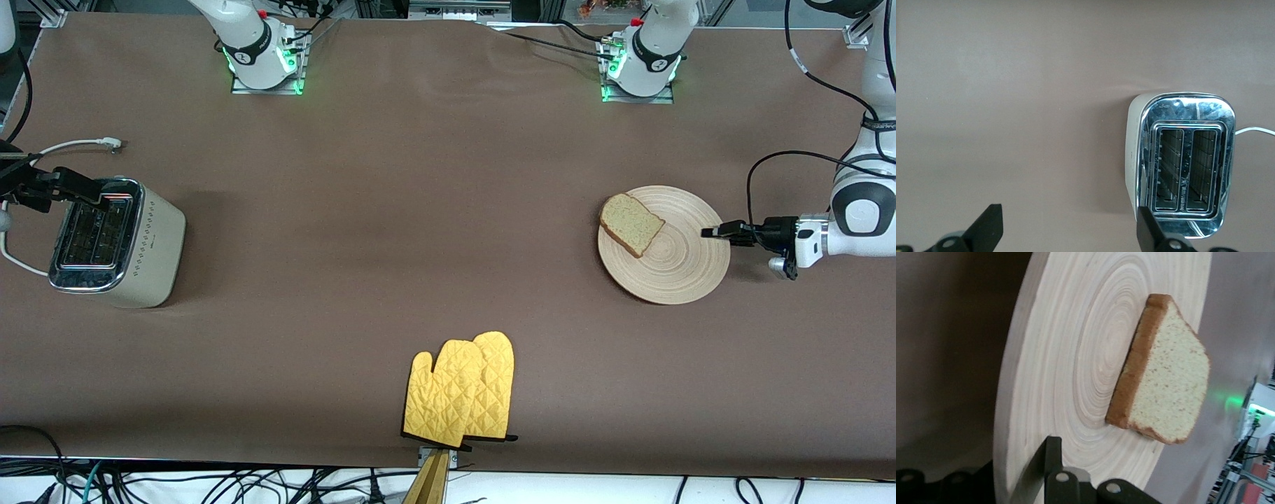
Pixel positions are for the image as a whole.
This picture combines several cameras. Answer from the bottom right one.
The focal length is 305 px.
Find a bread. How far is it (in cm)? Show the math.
Pixel: (1164, 371)
Edge pixels: (1144, 435), (1184, 321)
Size in pixels = √((1184 - 1144)² + (435 - 321)²) = 121 px
Actual size ≈ 9.9 cm
Depth = focal length × actual size / size in pixels = 305 × 9.9 / 121 = 25.0 cm
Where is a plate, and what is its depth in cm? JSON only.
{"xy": [1113, 305], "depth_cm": 19.9}
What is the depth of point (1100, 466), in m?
0.22
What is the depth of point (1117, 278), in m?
0.19
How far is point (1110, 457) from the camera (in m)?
0.23
